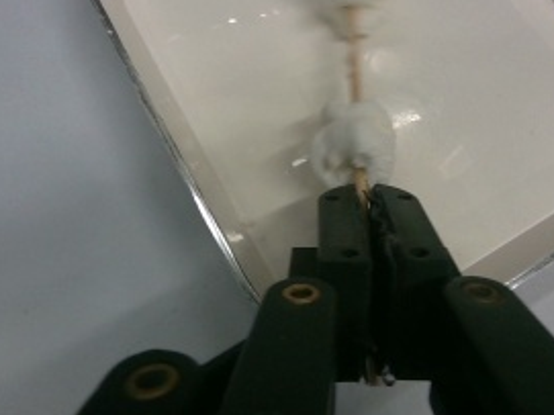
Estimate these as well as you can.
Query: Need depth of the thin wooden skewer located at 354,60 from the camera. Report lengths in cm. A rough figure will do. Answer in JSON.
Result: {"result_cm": 14}
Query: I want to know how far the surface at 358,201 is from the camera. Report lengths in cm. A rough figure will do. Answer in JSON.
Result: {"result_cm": 10}
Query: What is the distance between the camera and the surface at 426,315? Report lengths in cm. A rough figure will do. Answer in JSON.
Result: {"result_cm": 8}
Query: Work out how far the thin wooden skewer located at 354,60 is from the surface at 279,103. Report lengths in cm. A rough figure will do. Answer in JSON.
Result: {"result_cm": 3}
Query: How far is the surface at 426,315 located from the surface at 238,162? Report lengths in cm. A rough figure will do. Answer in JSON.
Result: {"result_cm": 7}
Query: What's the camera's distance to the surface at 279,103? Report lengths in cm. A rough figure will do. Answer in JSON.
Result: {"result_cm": 13}
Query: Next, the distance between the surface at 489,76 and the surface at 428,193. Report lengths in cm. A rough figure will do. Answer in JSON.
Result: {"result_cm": 5}
